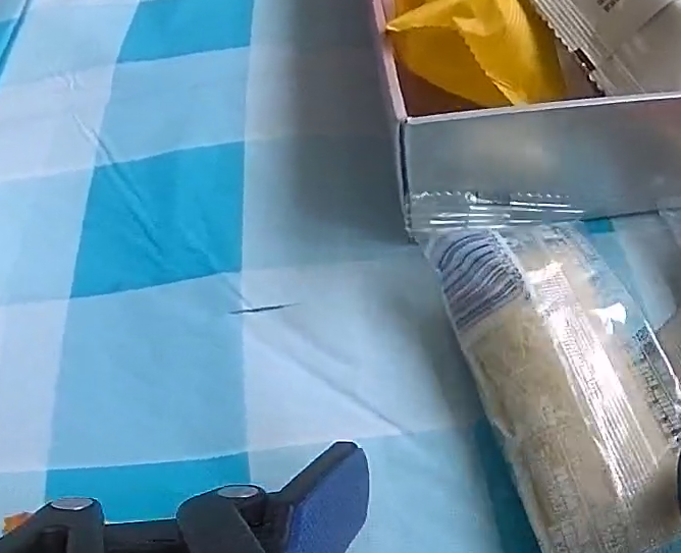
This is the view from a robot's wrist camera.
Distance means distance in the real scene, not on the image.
What's the length of the vector from pixel (419, 201) to pixel (531, 39)? A rough figure will do.

Roughly 3 inches.

Distance, pixel (538, 5) to pixel (384, 80)? A rough figure will do.

Roughly 2 inches.

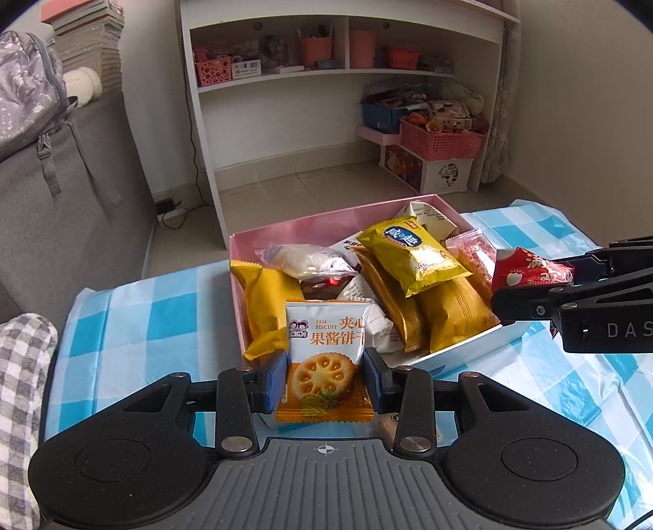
What's the length of the vector from pixel (78, 302) to pixel (496, 180)? A rough figure will do.

Roughly 54 inches.

Distance, pixel (246, 493) to pixel (458, 199)? A rough figure will do.

Roughly 47 inches.

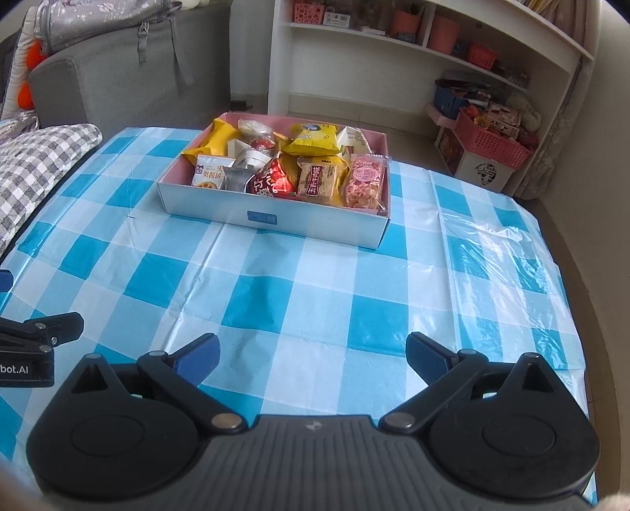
What's the length of the vector from pixel (197, 273) to pixel (167, 93)? A rough figure will do.

Roughly 26 inches.

Distance, pixel (328, 137) to pixel (342, 61)? A rough figure will do.

Roughly 40 inches.

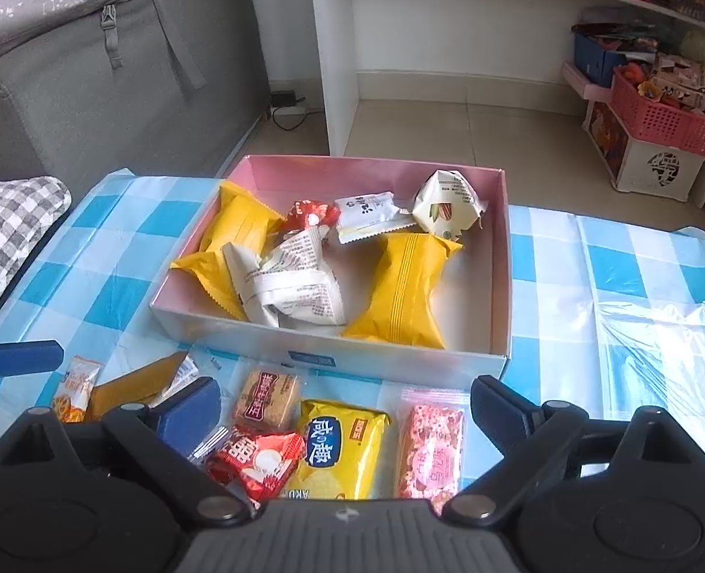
What's the length of the vector from pixel (688, 410) to pixel (92, 117)? A rough figure will do.

Roughly 30 inches.

Distance, pixel (189, 443) to pixel (442, 346)? A rough figure will do.

Roughly 8 inches.

